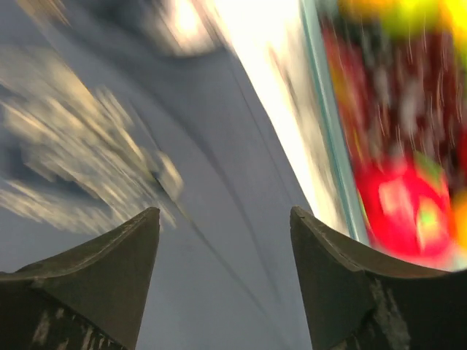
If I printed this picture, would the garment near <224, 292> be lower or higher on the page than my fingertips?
Lower.

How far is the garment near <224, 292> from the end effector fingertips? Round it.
~8 inches.

